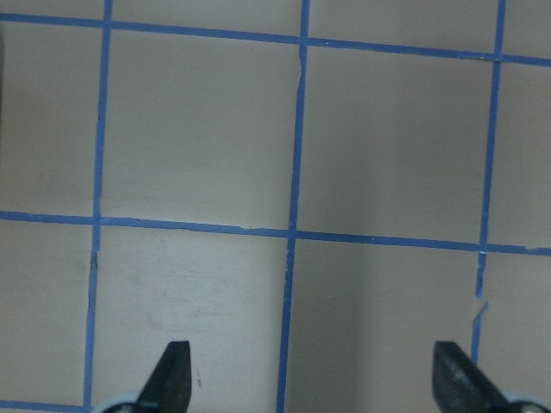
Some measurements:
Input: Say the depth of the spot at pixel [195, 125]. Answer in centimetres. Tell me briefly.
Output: Close to 49.1 cm.
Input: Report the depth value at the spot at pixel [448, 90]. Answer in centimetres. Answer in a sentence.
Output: It's 49.7 cm away.
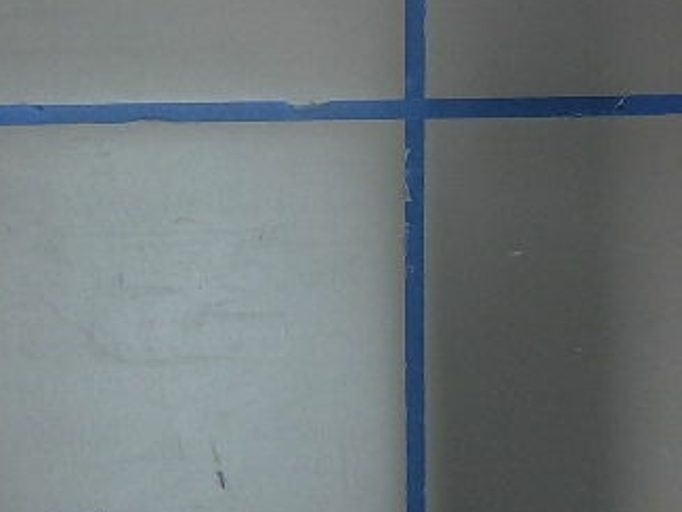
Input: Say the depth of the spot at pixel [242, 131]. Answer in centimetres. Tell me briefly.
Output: Close to 48.7 cm.
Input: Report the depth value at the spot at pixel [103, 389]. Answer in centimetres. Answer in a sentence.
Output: It's 51.4 cm away.
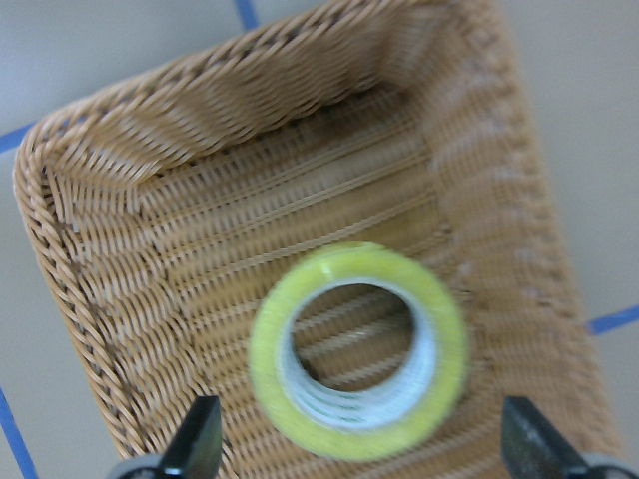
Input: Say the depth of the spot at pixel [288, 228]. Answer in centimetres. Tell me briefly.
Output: Close to 27.7 cm.
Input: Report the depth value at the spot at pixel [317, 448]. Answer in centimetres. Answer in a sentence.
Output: It's 22.8 cm away.
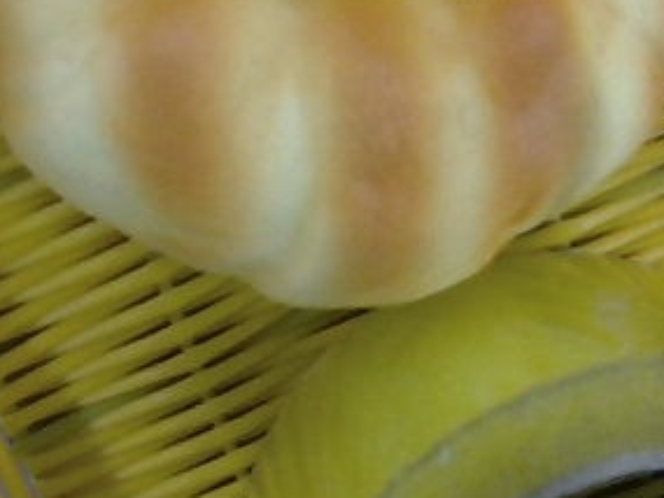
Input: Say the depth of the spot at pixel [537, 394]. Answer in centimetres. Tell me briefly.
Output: Close to 14.7 cm.
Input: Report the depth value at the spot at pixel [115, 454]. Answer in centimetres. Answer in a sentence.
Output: It's 19.6 cm away.
